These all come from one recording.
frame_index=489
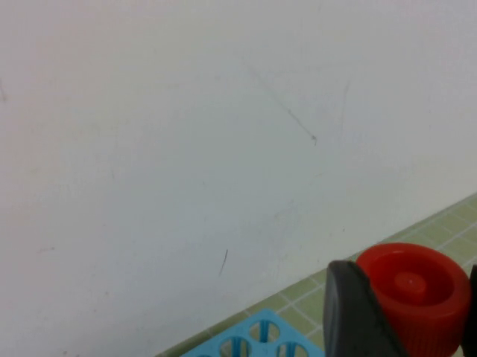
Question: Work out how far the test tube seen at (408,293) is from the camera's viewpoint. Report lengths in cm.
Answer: Roughly 11.3 cm.

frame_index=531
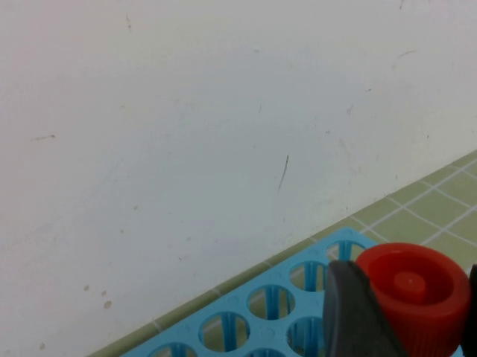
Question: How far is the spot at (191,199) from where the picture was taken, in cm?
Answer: The spot at (191,199) sits about 29.9 cm away.

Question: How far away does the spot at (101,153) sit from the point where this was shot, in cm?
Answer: Somewhere near 24.7 cm.

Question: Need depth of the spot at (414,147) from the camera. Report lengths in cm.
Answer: Estimated at 44.9 cm.

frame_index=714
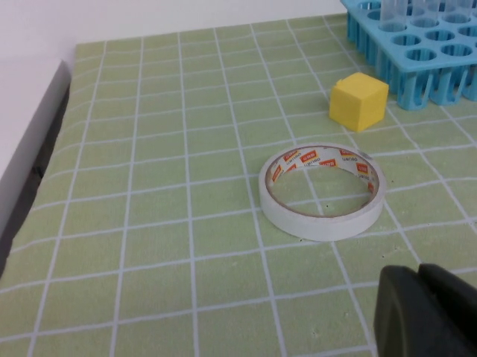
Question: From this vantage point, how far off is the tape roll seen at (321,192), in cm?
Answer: 35.3 cm.

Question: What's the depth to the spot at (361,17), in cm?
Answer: Around 48.4 cm.

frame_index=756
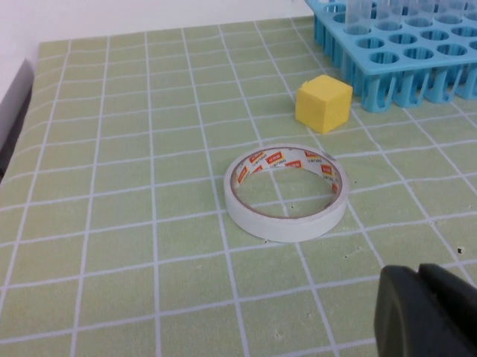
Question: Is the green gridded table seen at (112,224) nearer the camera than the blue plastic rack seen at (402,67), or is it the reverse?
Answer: The green gridded table is the nearer one.

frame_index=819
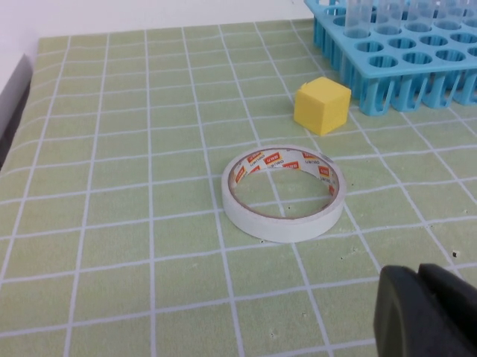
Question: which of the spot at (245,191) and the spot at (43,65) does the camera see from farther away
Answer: The spot at (43,65) is the farther one.

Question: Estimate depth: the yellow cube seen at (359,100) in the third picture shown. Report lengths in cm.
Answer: I'd say 39.0 cm.

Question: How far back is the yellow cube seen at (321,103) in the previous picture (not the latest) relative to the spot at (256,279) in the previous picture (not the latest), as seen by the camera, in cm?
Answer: I'd say 10.4 cm.

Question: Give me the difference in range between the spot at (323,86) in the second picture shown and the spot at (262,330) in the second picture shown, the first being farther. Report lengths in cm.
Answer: The spot at (323,86) in the second picture shown sits 7.2 cm further back.

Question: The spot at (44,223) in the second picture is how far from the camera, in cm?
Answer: Close to 24.3 cm.

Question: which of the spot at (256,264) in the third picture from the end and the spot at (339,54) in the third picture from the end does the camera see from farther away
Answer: That would be the spot at (339,54) in the third picture from the end.

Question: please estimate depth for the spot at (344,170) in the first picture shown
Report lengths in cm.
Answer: I'd estimate 51.5 cm.

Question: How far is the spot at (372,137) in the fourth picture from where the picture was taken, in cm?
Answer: Roughly 40.6 cm.

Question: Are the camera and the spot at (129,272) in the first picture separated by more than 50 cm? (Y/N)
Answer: N

